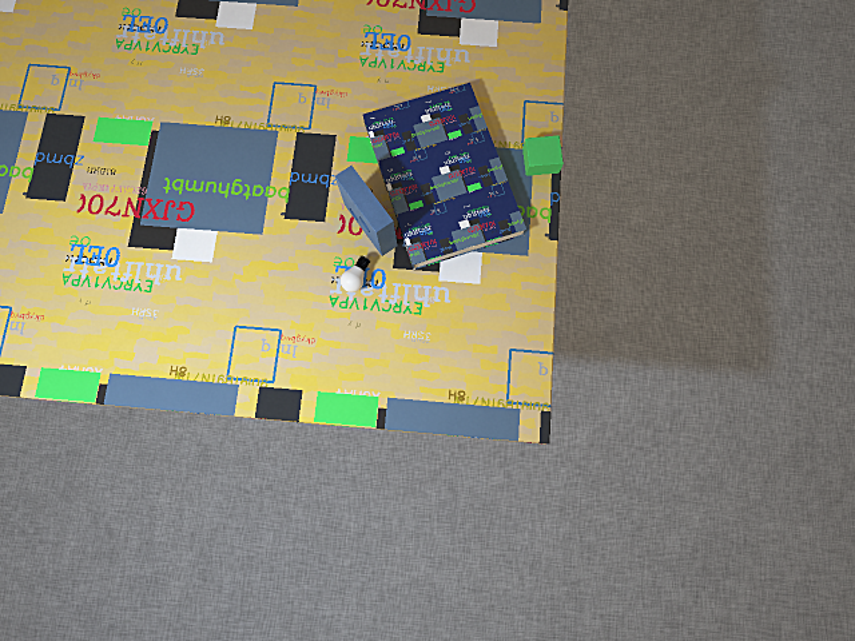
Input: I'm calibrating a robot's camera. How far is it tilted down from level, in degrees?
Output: 77 deg
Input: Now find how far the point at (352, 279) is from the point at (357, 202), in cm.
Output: 10.4 cm
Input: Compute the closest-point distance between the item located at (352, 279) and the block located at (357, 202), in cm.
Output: 1.9 cm
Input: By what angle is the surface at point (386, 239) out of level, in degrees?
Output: 90 deg
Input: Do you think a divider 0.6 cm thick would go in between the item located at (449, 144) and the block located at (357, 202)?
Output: yep
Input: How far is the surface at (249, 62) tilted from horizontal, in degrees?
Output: 0 deg
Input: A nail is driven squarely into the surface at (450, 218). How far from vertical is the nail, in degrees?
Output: 0 deg
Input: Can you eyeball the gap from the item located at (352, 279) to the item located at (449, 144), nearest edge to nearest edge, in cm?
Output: 5.4 cm
